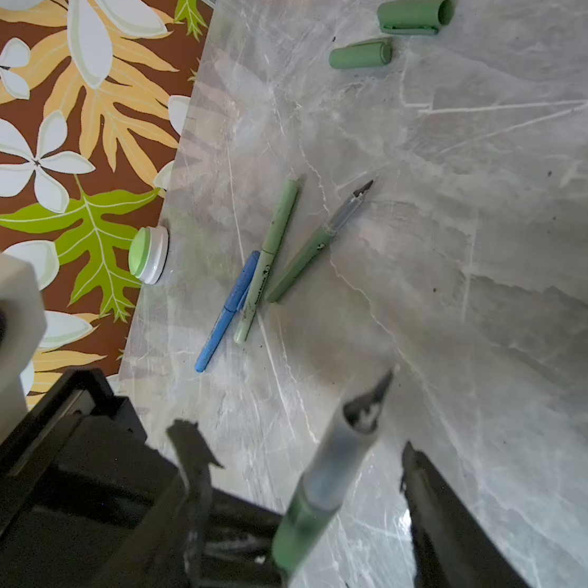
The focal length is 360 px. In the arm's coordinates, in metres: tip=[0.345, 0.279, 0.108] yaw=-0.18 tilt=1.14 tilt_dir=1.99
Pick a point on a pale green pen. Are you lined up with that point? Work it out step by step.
Pale green pen: pixel (268, 256)
Where the gripper would land, going straight down: (475, 453)
Gap right in the picture ≈ -0.143 m
Gap up in the picture ≈ 0.132 m
Picture right, in the arm's axes = (cos(yaw), sin(yaw)) = (cos(-0.18), sin(-0.18)) = (0.984, -0.179)
Picture up, in the arm's axes = (-sin(yaw), cos(yaw)) = (0.179, 0.984)
Move = gap right × picture right + gap up × picture up = -0.143 × (0.984, -0.179) + 0.132 × (0.179, 0.984) = (-0.117, 0.155) m
New position = tip + move = (0.345, 0.279) + (-0.117, 0.155) = (0.228, 0.434) m
Length of the move = √((-0.117)² + 0.155²) = 0.194 m
Lined up (within 0.02 m)? 0.194 ≥ 0.02, so no
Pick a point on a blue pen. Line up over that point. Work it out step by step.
Blue pen: pixel (228, 311)
Where the gripper would land, going straight down: (475, 453)
Gap right in the picture ≈ -0.209 m
Gap up in the picture ≈ 0.101 m
Picture right, in the arm's axes = (cos(yaw), sin(yaw)) = (cos(-0.18), sin(-0.18)) = (0.984, -0.179)
Picture up, in the arm's axes = (-sin(yaw), cos(yaw)) = (0.179, 0.984)
Move = gap right × picture right + gap up × picture up = -0.209 × (0.984, -0.179) + 0.101 × (0.179, 0.984) = (-0.188, 0.137) m
New position = tip + move = (0.345, 0.279) + (-0.188, 0.137) = (0.157, 0.416) m
Length of the move = √((-0.188)² + 0.137²) = 0.233 m
Already lined up (within 0.02 m)? 0.233 ≥ 0.02, so no
